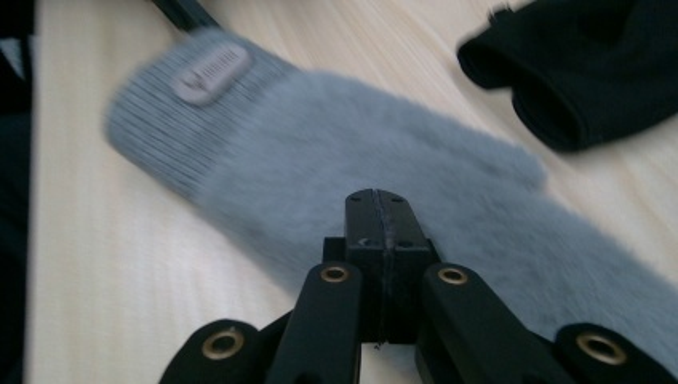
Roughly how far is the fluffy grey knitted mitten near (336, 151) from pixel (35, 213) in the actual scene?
about 0.150 m

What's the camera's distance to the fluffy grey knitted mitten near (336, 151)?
about 0.151 m

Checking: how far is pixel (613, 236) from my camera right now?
about 0.137 m

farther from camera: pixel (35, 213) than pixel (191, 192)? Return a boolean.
true

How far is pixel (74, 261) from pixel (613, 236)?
about 0.228 m

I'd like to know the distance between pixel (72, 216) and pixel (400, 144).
about 0.158 m

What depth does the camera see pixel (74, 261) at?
about 0.154 m

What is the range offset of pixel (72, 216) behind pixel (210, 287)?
about 0.022 m

